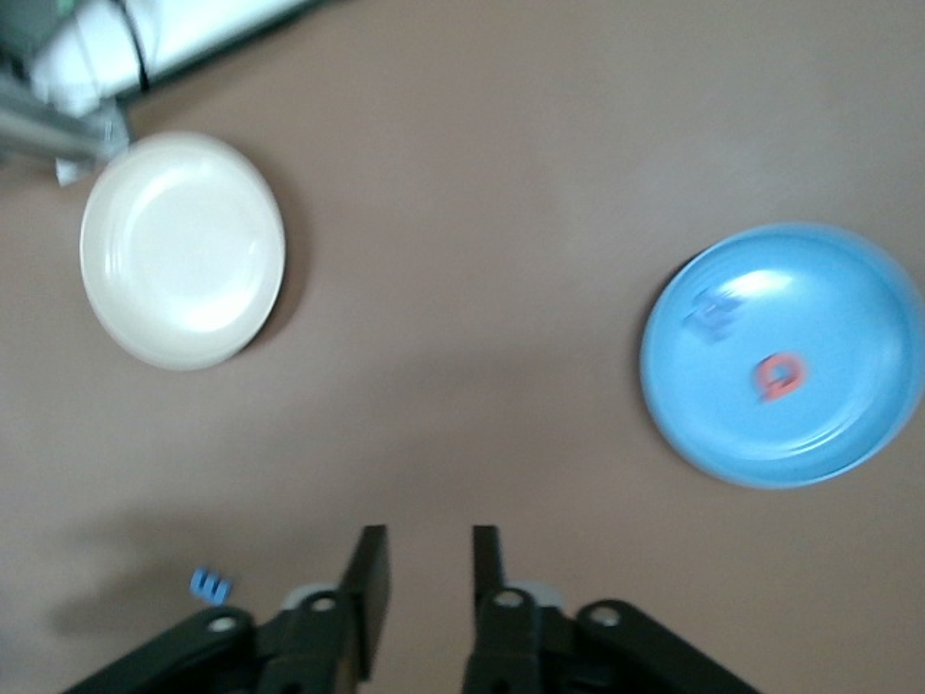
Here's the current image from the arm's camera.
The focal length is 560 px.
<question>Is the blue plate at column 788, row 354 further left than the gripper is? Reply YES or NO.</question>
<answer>NO</answer>
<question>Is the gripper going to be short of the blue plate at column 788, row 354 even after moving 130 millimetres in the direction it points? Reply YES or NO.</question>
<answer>YES</answer>
